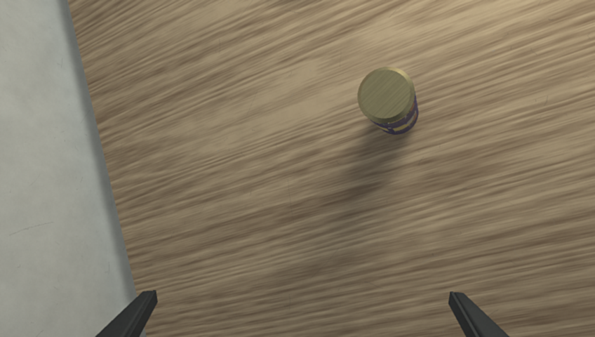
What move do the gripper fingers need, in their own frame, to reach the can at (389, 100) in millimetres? 80 mm right; 30 mm up; 239 mm forward.
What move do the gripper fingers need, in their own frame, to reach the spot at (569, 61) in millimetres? 294 mm right; 58 mm up; 324 mm forward.
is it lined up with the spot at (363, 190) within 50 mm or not No.
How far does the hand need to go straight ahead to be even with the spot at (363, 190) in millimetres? 341 mm.
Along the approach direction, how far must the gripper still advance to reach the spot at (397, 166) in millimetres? 338 mm.
